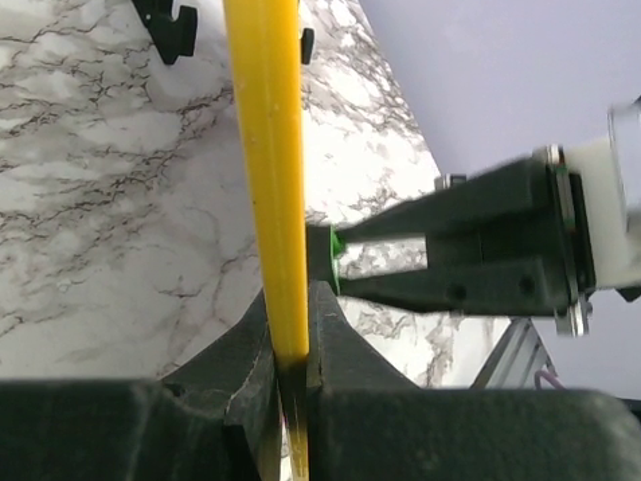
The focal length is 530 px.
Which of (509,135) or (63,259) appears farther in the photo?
(509,135)

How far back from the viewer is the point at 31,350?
220 mm

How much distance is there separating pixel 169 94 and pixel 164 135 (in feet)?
0.112

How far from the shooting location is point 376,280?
25.2 centimetres

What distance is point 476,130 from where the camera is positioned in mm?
674

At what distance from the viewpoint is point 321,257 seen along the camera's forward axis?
0.796ft

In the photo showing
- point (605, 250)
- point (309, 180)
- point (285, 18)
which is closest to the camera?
point (285, 18)

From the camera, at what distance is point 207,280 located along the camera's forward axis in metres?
0.309

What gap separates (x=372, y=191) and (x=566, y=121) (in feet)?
0.916

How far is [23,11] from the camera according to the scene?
0.909ft

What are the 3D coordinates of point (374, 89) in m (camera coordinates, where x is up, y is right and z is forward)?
(0.178, 0.063, 0.614)

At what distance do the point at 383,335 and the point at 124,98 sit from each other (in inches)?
10.40

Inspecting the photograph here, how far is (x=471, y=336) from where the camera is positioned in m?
0.565

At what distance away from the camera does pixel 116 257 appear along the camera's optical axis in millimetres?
268

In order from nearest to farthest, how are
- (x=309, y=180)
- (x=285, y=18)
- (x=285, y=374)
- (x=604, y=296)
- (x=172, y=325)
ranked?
(x=285, y=18)
(x=285, y=374)
(x=172, y=325)
(x=309, y=180)
(x=604, y=296)

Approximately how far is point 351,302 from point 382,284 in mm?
167

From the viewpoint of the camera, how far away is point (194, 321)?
29.1 cm

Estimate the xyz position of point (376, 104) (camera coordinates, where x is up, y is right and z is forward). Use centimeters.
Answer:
(15.8, 6.5, 60.5)

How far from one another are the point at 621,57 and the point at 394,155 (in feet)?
0.902

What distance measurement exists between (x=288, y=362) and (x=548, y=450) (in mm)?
63

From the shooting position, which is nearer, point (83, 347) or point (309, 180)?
point (83, 347)

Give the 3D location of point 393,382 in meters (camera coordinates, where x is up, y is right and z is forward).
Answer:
(-0.021, 0.011, 0.079)
